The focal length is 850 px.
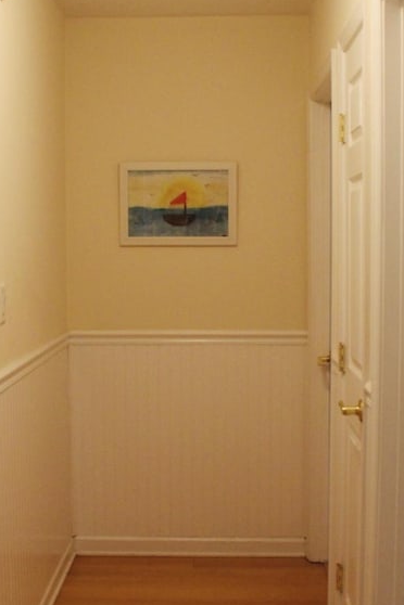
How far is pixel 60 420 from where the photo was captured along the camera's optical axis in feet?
12.4

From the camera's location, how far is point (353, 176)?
278 centimetres

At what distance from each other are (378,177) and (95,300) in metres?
2.01

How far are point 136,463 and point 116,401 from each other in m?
0.32

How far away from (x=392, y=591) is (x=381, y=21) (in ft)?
5.08

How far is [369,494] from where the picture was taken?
2.42 m

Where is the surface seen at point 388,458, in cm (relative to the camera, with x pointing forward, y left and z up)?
(230, -50, -42)

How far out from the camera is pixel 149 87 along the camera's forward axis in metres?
3.98

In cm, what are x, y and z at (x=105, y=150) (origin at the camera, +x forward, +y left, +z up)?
(399, 45, 71)

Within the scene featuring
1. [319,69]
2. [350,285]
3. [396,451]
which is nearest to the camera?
[396,451]

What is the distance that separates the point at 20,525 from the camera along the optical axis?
9.72 feet

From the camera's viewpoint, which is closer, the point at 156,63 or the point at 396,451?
the point at 396,451

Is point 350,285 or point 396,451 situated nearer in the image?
point 396,451

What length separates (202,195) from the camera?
3.98m

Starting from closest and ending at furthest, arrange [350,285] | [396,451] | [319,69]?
[396,451] < [350,285] < [319,69]

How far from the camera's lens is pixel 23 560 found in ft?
9.84

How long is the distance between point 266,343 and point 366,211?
1.60 m

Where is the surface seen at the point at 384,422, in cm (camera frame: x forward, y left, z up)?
(229, -49, -32)

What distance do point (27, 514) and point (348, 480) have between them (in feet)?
3.85

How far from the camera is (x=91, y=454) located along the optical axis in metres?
4.05

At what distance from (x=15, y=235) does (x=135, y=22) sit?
1507 millimetres

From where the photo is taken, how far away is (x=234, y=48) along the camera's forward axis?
3968 millimetres

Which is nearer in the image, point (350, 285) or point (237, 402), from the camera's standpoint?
point (350, 285)
